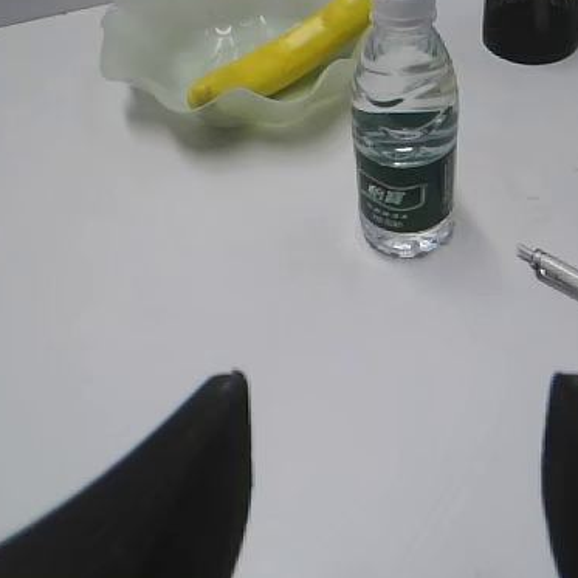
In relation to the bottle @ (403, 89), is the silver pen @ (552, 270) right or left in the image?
right
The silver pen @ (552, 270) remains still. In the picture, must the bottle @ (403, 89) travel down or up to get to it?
down
